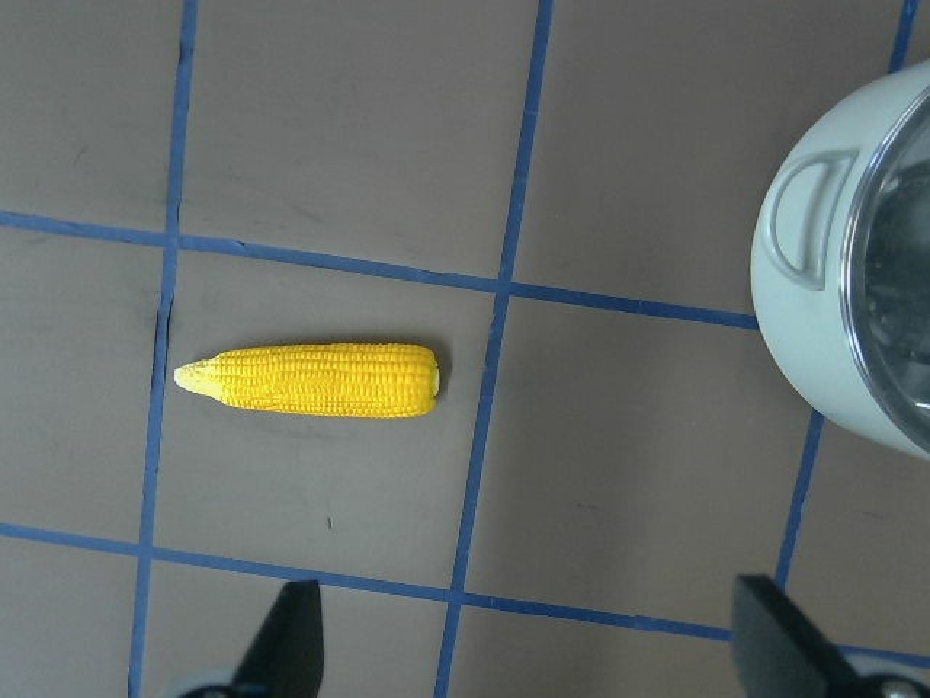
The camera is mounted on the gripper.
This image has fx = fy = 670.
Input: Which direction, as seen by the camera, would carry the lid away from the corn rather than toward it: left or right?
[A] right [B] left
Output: A
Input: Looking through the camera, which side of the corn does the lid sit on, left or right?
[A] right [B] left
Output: A
